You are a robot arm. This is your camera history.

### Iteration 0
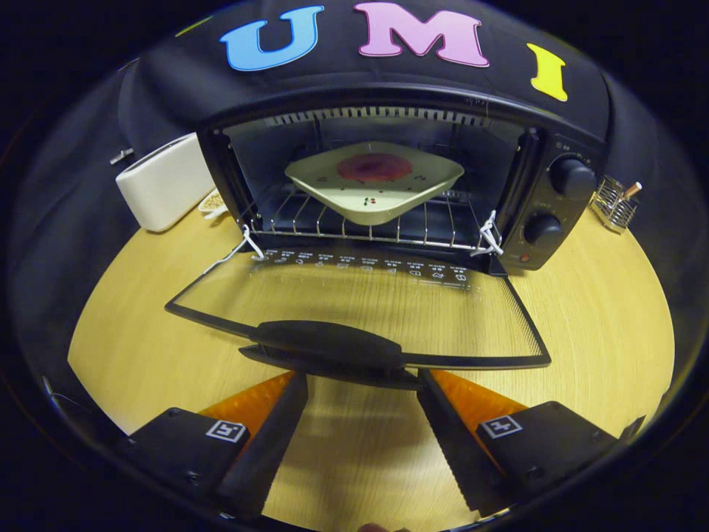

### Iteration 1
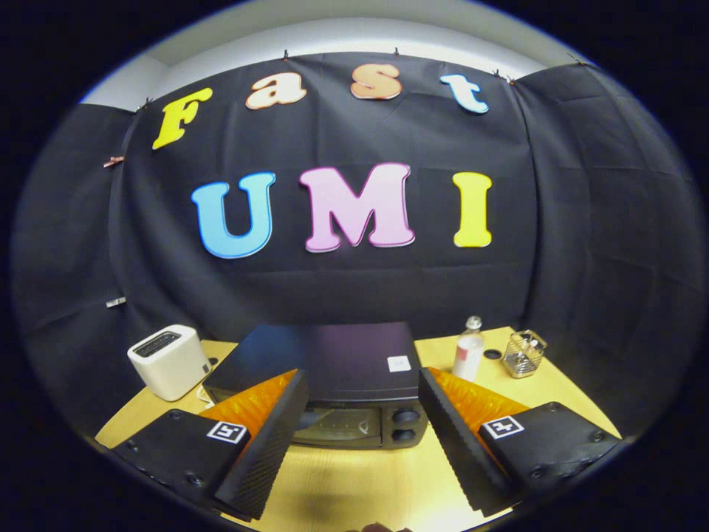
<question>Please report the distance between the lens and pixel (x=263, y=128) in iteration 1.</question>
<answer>approximately 66.8 cm</answer>
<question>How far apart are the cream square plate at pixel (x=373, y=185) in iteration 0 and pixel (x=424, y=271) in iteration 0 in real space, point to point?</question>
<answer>approximately 11.3 cm</answer>
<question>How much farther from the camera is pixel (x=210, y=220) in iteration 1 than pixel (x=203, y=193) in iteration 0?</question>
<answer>32.1 cm</answer>
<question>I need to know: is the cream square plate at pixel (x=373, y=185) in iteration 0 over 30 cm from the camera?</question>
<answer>no</answer>
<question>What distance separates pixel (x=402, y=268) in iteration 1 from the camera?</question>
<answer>approximately 81.2 cm</answer>
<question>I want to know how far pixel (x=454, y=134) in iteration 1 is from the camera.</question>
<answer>approximately 70.5 cm</answer>
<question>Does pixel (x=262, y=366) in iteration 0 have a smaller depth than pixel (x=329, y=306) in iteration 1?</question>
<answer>yes</answer>
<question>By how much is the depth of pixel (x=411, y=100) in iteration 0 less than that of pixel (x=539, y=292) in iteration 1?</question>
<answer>70.4 cm</answer>
